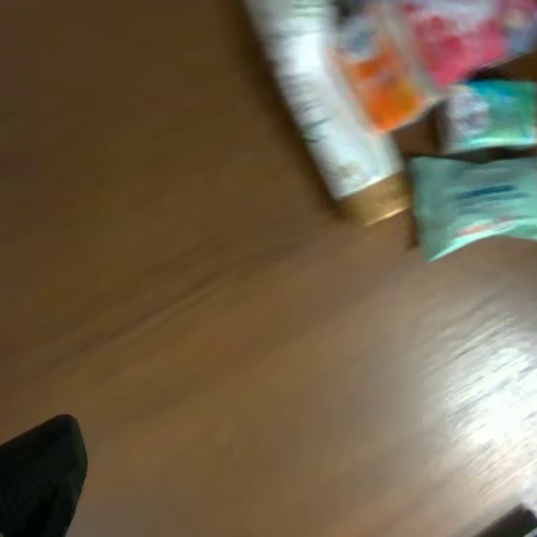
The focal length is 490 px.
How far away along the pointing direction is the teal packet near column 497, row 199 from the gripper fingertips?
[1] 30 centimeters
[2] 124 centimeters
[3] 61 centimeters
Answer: 1
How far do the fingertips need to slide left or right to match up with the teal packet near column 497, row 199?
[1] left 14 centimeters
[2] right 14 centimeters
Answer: 2
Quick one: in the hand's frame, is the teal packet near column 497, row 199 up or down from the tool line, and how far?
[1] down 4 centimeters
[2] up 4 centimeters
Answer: 1
